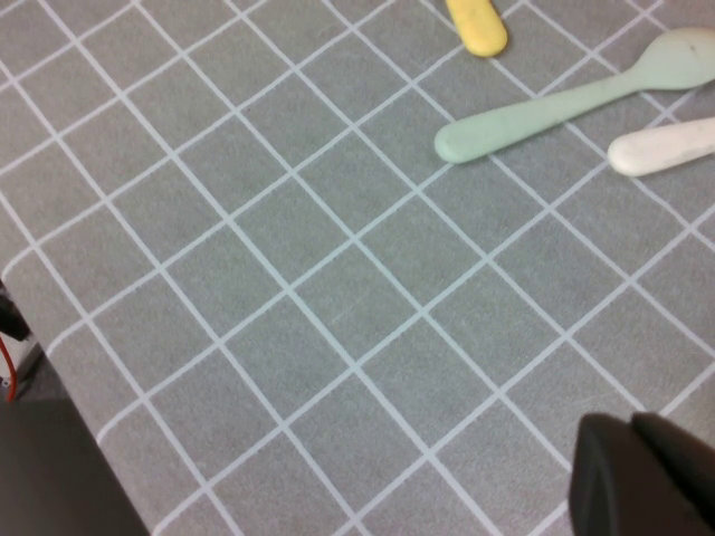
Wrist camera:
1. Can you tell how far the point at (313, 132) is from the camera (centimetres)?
34.3
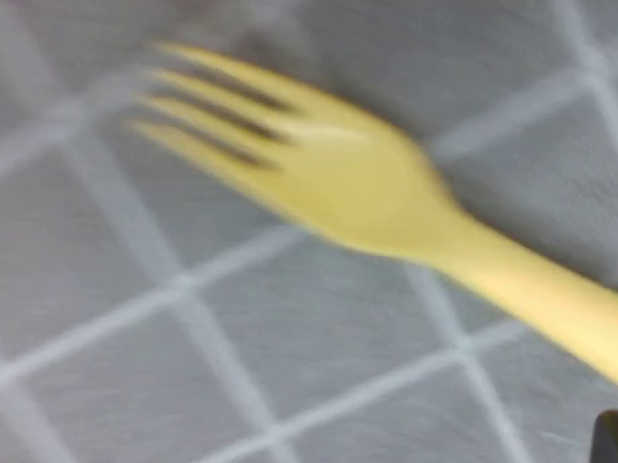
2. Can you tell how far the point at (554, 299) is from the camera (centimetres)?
18.6
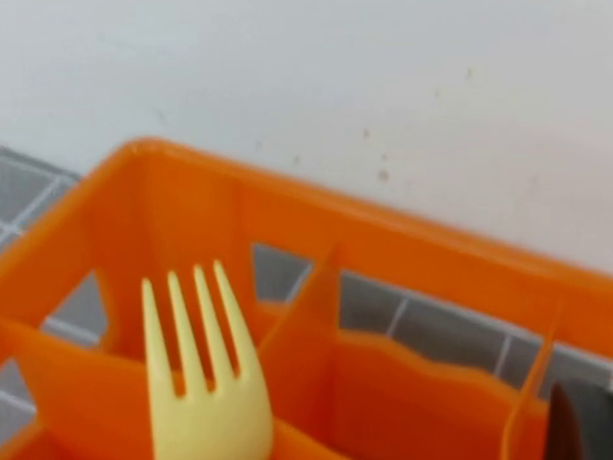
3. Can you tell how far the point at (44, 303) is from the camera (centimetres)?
23.0
